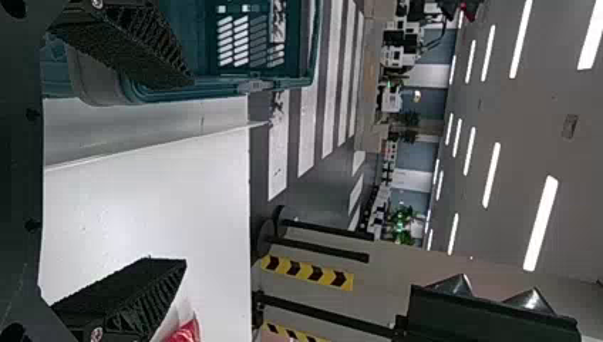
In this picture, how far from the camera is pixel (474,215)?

Depth: 701.9 centimetres.

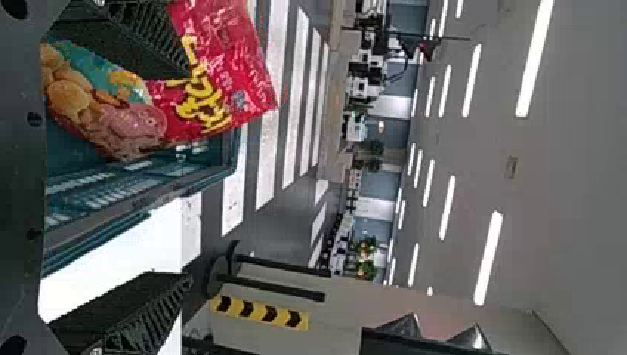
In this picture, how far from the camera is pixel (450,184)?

Depth: 625.9 centimetres.

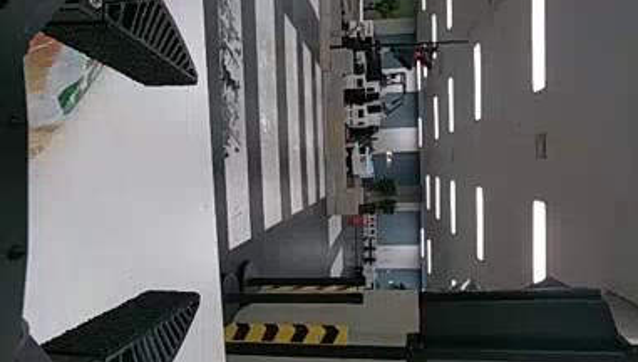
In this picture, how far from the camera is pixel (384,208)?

Depth: 1305.7 centimetres.

